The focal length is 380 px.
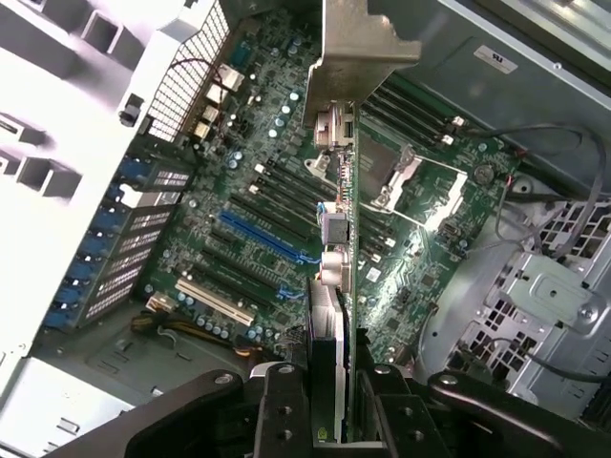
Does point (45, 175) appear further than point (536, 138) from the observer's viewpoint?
Yes

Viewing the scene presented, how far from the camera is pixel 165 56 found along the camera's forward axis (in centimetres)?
22.4

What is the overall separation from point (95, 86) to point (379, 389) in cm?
41.5

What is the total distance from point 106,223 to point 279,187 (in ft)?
0.55

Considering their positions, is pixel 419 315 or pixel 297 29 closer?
pixel 297 29

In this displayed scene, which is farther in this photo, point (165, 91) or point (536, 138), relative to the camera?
point (536, 138)

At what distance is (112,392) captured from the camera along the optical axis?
25.4 centimetres

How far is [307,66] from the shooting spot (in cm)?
37.1

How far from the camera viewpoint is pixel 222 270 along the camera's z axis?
15.38 inches

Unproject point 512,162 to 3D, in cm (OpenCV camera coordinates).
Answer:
(21.6, -7.4, 38.8)

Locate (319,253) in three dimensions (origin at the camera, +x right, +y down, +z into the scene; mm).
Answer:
(15, 20, 389)

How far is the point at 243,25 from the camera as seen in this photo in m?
0.34

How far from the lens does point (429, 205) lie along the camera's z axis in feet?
1.28

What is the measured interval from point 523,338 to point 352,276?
0.30 metres

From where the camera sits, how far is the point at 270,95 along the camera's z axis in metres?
0.37

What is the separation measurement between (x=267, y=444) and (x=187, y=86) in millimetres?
296

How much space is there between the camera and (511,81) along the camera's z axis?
28.4 cm

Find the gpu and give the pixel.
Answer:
(336,218)
